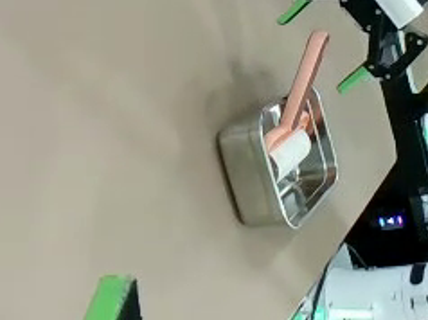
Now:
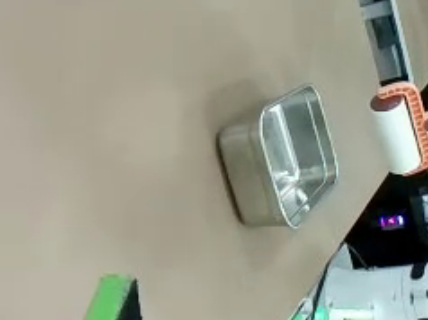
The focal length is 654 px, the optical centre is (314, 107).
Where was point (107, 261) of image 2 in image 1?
[106, 263]
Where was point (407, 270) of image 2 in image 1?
[406, 270]
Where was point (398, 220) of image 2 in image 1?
[397, 220]
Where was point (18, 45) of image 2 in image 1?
[17, 46]
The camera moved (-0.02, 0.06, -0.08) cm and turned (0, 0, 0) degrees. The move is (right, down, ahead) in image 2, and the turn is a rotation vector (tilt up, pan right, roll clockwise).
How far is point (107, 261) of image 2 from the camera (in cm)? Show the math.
Match in image 1: (106, 263)
Lens distortion: too large to triangulate
Depth ≈ 45.6 cm
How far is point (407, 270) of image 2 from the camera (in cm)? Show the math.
Match in image 1: (406, 270)
Lens distortion: too large to triangulate
Depth ≈ 113.3 cm
